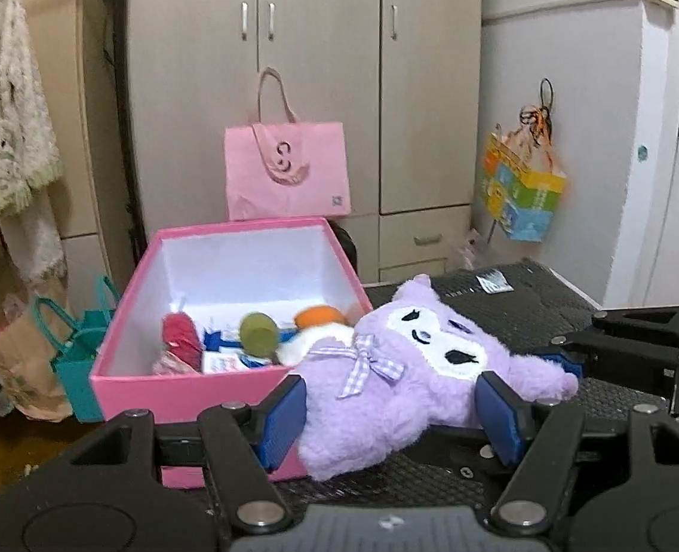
Operator: What's the z-distance of point <295, 127> from the camera, in cm? Round it. Spell it out.
Robot: one hundred twelve centimetres
Operator: Depth to point <673, 3>, please. Measure in cm. Round it. Spell it out.
Robot: fifty-nine centimetres
Operator: What depth would a depth sensor at the camera report for point <567, 159>, in cm? Round it. Spell it out.
Robot: ninety-eight centimetres
